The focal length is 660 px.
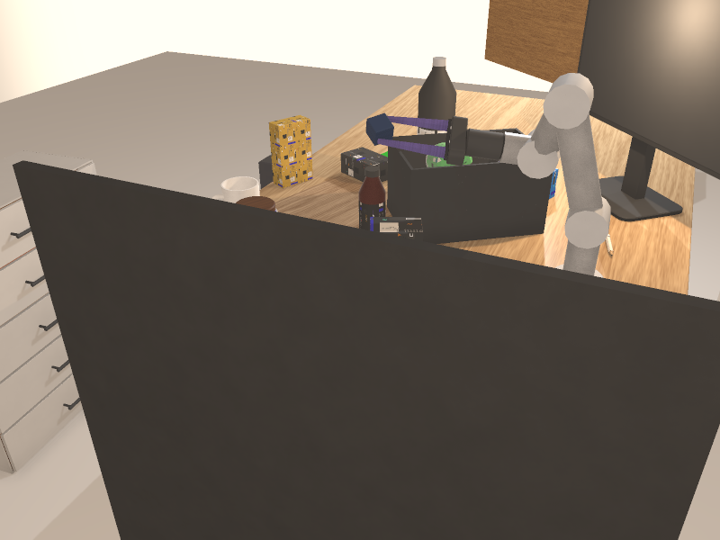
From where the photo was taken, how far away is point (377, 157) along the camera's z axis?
1.67 meters

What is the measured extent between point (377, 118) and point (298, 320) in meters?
0.47

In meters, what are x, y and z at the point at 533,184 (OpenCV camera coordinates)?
(0.356, -0.175, 1.350)

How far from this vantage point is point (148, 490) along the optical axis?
1.28 meters

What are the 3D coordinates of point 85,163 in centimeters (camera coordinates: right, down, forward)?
(-85.6, -33.3, 205.4)

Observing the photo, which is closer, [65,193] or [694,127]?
[65,193]

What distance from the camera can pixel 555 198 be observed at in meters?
1.57

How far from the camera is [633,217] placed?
1460mm

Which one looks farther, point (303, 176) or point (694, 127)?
point (303, 176)

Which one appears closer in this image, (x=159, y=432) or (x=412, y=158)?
(x=159, y=432)

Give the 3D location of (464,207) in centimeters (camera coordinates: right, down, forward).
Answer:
(21.5, -12.8, 134.6)

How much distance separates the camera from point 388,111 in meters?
2.19

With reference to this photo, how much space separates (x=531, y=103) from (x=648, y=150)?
2.721 ft

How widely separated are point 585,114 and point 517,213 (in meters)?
0.38

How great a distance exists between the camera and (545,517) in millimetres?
866

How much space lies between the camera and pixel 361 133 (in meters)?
2.00

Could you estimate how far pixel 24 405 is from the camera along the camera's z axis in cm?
196.3

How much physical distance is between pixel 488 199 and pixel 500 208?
0.123ft

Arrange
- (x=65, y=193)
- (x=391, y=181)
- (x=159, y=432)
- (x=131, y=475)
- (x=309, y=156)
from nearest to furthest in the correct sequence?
1. (x=65, y=193)
2. (x=159, y=432)
3. (x=131, y=475)
4. (x=391, y=181)
5. (x=309, y=156)

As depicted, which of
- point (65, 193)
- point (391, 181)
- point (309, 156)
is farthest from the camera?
point (309, 156)

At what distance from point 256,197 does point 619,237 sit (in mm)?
769

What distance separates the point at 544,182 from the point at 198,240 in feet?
2.51

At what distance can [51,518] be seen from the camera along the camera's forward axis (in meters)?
1.84
